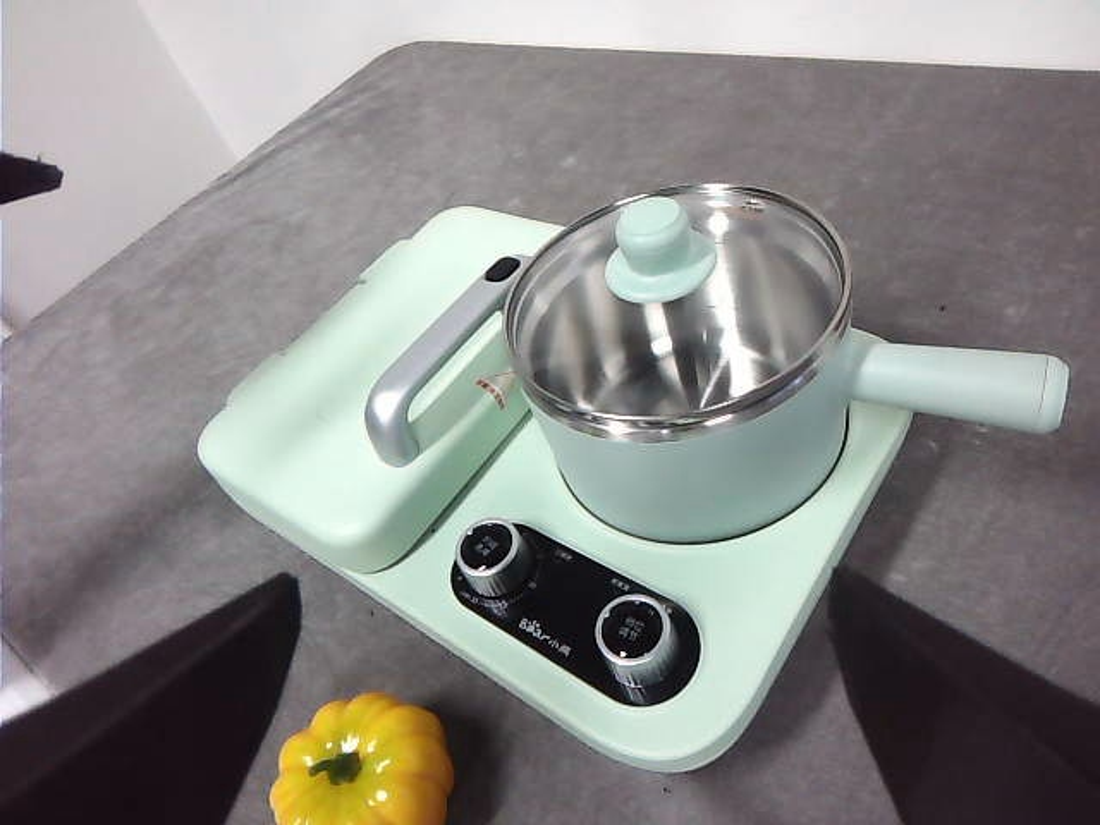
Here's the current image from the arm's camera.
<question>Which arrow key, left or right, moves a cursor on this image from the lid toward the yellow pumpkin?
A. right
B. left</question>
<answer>B</answer>
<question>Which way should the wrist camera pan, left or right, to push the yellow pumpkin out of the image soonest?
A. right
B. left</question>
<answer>A</answer>
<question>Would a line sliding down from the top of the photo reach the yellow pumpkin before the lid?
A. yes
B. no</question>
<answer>B</answer>
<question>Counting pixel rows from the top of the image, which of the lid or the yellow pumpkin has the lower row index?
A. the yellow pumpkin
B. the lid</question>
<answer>B</answer>
